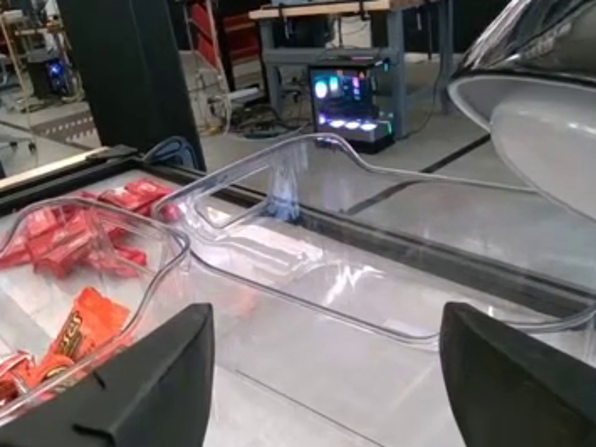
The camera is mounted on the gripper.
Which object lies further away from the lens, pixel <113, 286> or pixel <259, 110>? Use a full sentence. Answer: In terms of distance to the camera, between pixel <113, 286> and pixel <259, 110> the larger belongs to pixel <259, 110>.
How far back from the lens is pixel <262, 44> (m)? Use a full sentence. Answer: By my estimate, pixel <262, 44> is 3.51 metres from the camera.
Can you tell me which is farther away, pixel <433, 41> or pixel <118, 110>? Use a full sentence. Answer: Comparing pixel <118, 110> and pixel <433, 41>, the more distant object is pixel <433, 41>.
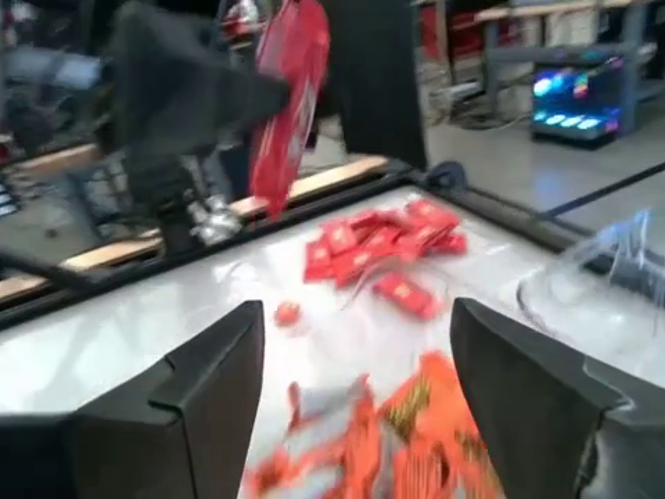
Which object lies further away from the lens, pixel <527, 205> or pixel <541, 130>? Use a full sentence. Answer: In terms of distance to the camera, between pixel <527, 205> and pixel <541, 130> the larger belongs to pixel <541, 130>.
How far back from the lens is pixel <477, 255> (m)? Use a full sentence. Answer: By my estimate, pixel <477, 255> is 0.53 metres from the camera.
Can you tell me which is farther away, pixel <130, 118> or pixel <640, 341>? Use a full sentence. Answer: Comparing pixel <640, 341> and pixel <130, 118>, the more distant object is pixel <640, 341>.
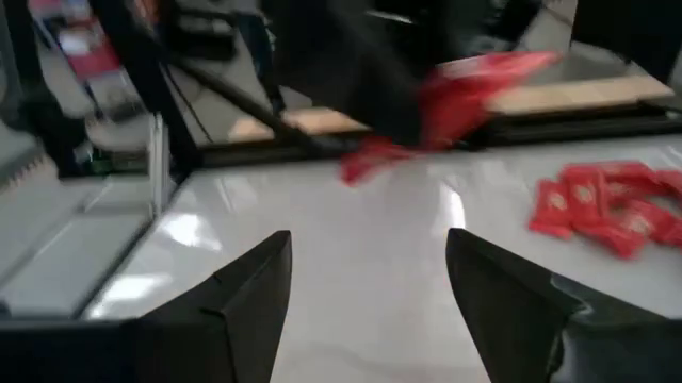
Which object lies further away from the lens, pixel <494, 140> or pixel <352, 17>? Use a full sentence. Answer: In terms of distance to the camera, between pixel <494, 140> and pixel <352, 17> the larger belongs to pixel <494, 140>.
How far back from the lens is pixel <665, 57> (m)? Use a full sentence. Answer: By my estimate, pixel <665, 57> is 1.94 metres from the camera.
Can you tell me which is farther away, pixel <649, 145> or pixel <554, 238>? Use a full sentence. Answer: Comparing pixel <554, 238> and pixel <649, 145>, the more distant object is pixel <649, 145>.
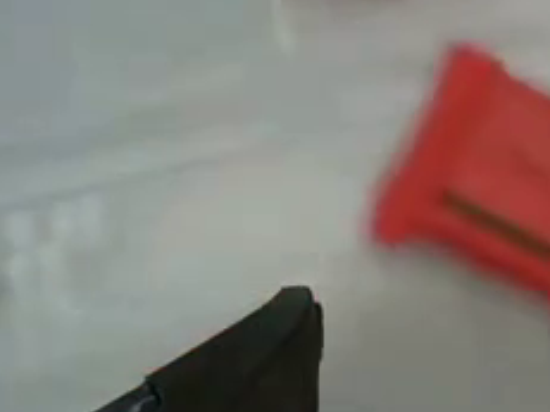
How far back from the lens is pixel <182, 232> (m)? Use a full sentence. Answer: By my estimate, pixel <182, 232> is 0.15 metres from the camera.
